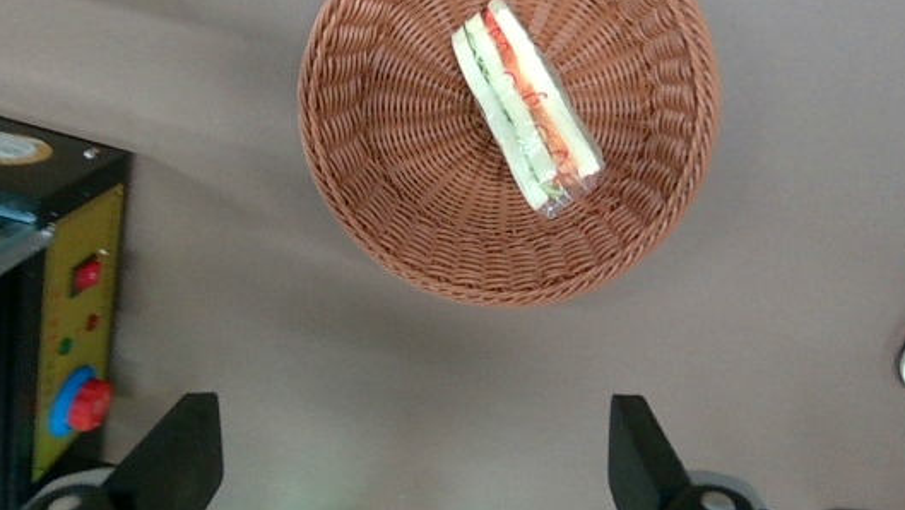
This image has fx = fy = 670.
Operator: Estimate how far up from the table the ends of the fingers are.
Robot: 0.378m
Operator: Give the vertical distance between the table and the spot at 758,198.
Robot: 0.000m
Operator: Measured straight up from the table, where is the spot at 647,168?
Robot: 0.024m
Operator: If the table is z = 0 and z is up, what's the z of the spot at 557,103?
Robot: 0.098m
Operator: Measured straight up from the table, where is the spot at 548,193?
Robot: 0.126m
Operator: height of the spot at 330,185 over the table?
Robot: 0.055m
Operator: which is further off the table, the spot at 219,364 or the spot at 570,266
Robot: The spot at 570,266
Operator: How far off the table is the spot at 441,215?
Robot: 0.017m
